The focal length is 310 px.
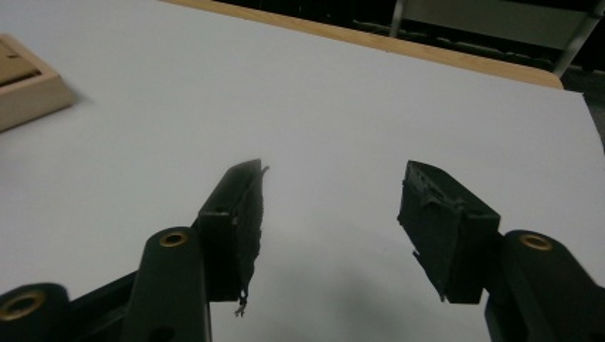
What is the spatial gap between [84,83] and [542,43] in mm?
1572

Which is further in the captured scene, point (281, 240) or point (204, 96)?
point (204, 96)

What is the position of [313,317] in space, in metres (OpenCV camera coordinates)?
(0.005, 0.071, 0.150)

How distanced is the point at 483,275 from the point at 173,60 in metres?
0.352

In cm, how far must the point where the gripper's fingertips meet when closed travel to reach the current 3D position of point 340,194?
9.7

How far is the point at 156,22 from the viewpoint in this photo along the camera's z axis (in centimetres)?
41.5

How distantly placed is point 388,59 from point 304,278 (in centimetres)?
28.6

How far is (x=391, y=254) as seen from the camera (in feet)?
0.578

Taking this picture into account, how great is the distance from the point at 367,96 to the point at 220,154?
0.151m

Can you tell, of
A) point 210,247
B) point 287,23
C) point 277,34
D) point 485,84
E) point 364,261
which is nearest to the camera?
point 210,247

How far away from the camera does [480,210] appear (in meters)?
0.071

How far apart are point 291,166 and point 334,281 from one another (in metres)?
0.090

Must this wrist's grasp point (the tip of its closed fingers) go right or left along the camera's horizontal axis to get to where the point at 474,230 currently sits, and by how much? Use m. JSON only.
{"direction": "right", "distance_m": 0.030}

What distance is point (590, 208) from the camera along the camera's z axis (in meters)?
0.205

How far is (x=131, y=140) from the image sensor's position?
23.9 centimetres

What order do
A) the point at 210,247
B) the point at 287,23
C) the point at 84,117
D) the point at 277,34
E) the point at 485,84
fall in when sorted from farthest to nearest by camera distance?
the point at 287,23 → the point at 277,34 → the point at 485,84 → the point at 84,117 → the point at 210,247

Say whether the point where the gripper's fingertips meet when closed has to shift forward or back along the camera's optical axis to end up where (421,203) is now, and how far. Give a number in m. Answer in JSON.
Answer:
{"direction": "back", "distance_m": 0.024}

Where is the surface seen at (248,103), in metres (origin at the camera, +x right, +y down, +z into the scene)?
(-0.048, -0.061, 0.281)

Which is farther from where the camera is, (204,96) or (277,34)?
(277,34)

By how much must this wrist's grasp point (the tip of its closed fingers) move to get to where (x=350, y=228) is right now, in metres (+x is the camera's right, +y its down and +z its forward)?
(0.020, 0.029, 0.075)

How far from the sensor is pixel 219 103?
0.917ft

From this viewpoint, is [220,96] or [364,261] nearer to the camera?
[364,261]

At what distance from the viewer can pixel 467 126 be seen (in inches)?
10.54

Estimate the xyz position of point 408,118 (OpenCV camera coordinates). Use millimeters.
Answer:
(94, -45, 272)

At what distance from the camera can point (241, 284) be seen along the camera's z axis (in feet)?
0.248

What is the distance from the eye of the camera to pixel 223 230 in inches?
2.75

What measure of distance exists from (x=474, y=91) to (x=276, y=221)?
25.1 cm
